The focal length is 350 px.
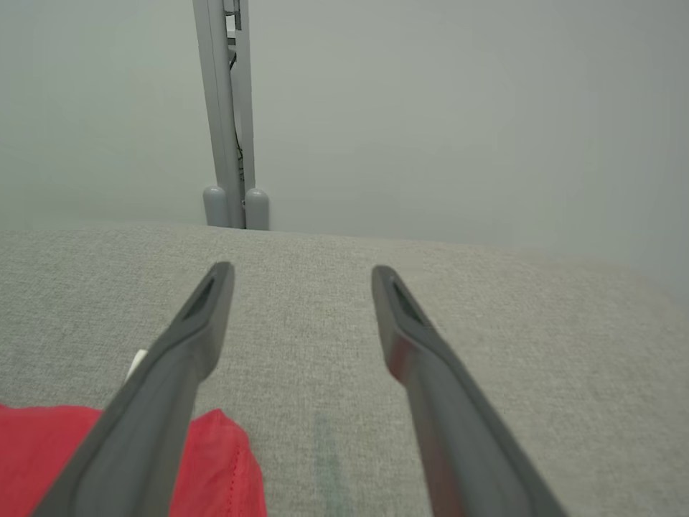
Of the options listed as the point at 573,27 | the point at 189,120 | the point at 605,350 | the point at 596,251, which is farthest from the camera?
the point at 596,251

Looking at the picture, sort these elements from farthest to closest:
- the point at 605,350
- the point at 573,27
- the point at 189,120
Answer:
the point at 189,120 → the point at 573,27 → the point at 605,350

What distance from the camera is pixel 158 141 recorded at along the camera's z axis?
0.501 metres

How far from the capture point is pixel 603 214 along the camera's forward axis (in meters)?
0.580

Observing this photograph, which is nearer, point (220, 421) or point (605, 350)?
point (220, 421)

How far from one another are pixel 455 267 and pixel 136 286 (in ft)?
0.772

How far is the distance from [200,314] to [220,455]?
0.085 meters

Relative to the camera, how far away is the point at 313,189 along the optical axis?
561mm

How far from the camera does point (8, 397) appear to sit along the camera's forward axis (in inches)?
5.92

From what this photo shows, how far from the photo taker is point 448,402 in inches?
2.73

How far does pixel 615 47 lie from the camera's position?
42.8 cm

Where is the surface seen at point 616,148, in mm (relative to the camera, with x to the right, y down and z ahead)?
(375, -152, 511)

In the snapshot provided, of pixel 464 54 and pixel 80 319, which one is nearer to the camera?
pixel 80 319

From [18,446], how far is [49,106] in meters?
0.542

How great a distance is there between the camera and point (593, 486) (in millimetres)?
167

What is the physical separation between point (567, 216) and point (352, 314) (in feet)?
1.668

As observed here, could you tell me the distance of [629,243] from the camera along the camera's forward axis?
2.020 ft

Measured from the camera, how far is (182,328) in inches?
3.00

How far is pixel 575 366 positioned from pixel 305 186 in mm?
431

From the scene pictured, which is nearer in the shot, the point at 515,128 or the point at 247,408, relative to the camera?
the point at 247,408

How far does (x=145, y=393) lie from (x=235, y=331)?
0.476 feet

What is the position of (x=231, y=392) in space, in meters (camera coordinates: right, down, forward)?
(-0.057, 0.068, 0.172)

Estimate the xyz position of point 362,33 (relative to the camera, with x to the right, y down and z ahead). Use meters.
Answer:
(0.022, -0.270, 0.418)
